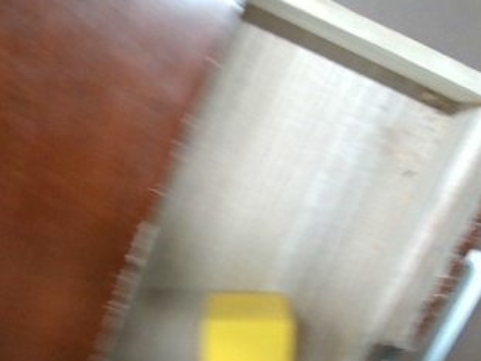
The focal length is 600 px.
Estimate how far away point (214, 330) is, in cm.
33.6
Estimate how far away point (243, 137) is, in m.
0.357
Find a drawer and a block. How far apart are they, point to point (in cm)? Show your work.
Drawer: pixel (350, 158), depth ≈ 35.5 cm
Block: pixel (248, 329), depth ≈ 33.2 cm
Offset in the image plane ≈ 11.6 cm
Depth offset = 35.5 − 33.2 = 2.3 cm
Distance = √(offset in the image plane² + depth offset²) = √(11.6² + 2.3²) = 11.8 cm
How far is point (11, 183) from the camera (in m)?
0.283
